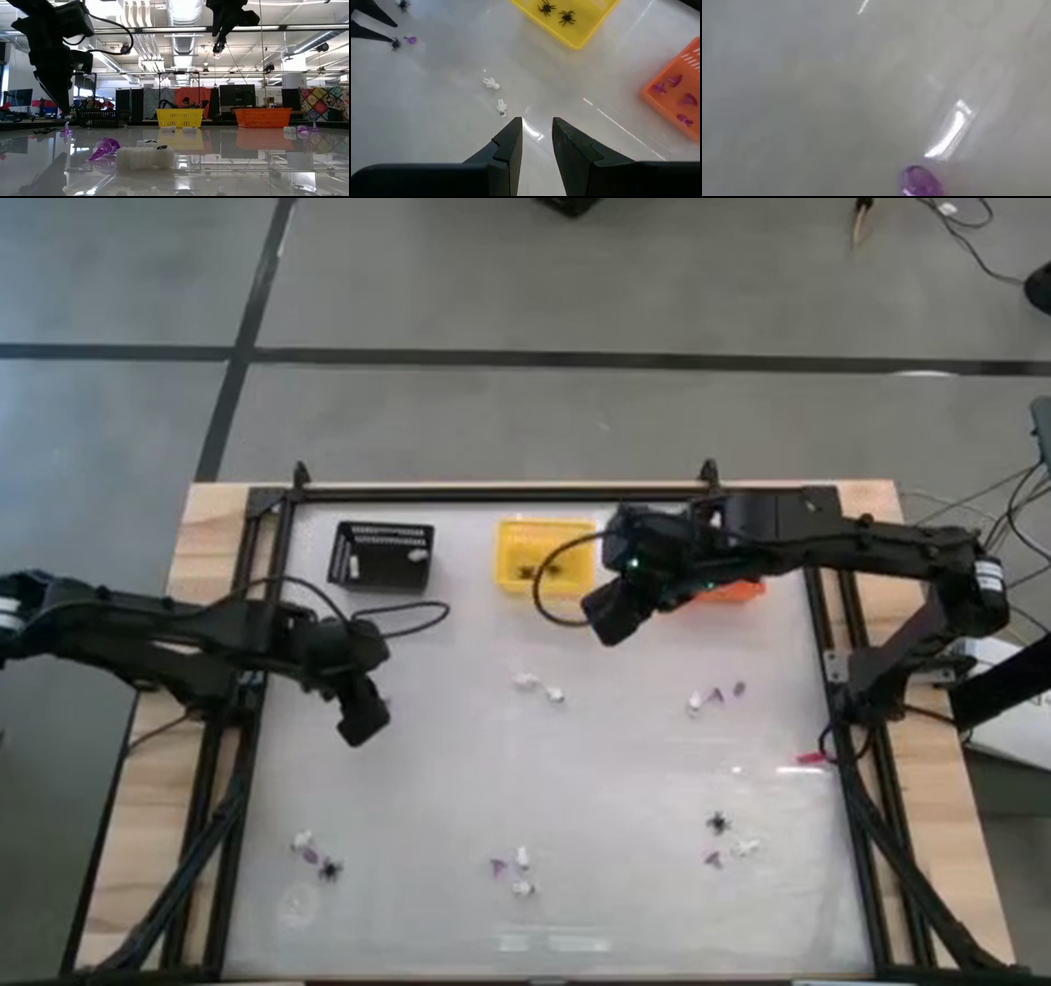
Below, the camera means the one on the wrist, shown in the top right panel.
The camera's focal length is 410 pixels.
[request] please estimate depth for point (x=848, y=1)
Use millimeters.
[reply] Point (x=848, y=1) sits about 153 millimeters away.
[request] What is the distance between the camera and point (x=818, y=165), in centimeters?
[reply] I'd say 14.7 centimeters.
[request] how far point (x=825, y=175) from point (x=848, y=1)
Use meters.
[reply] ~0.063 meters
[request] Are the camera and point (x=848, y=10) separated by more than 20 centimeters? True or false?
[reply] False.
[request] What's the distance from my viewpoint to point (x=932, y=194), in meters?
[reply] Point (x=932, y=194) sits about 0.147 meters away.
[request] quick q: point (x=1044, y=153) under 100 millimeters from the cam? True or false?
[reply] False.
